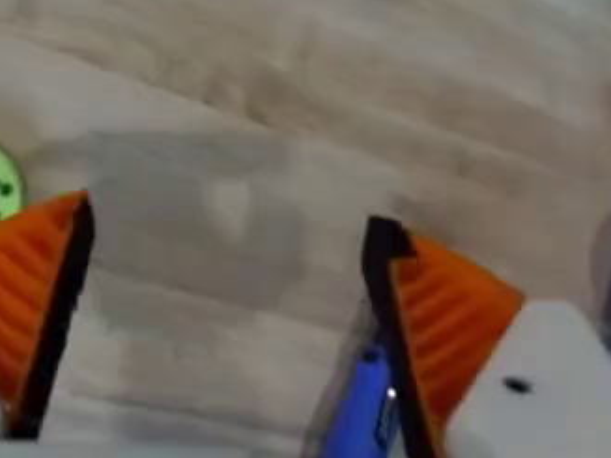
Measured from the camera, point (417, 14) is 56.0 cm away.
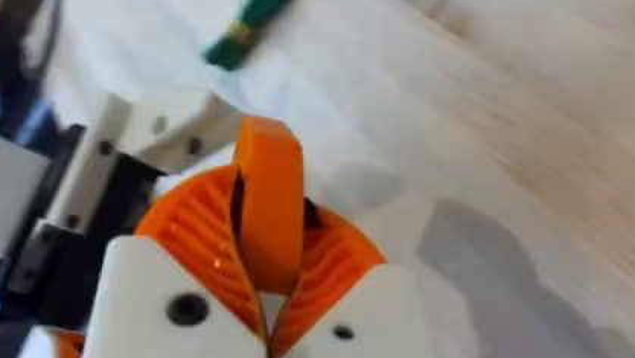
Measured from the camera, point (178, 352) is 12.4 cm away.
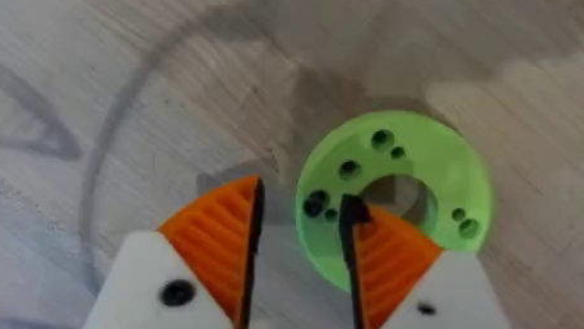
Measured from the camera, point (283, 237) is 23.2 cm away.
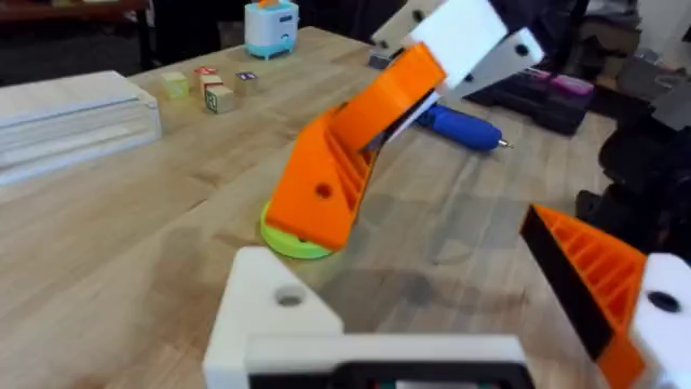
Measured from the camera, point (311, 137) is 18.3 cm away.
